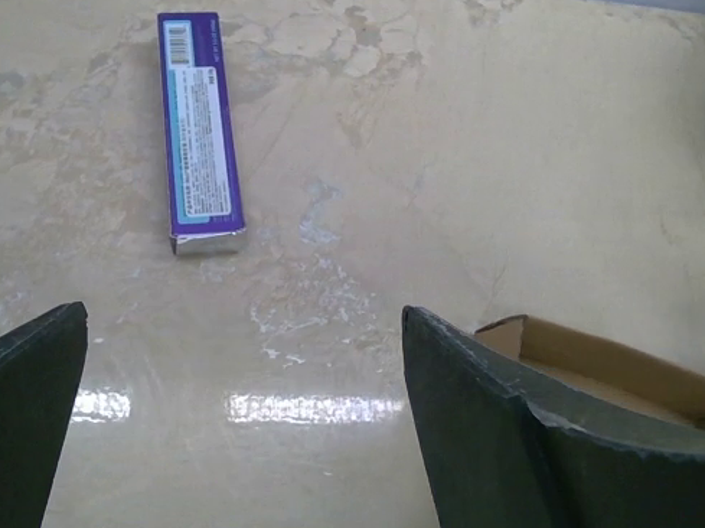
Which way should the wrist camera pan, right or left, to bring the purple pack to the middle of the image?
Answer:
left
Is the right half of the image free of the part of the box at (614, 372)?
Answer:
no
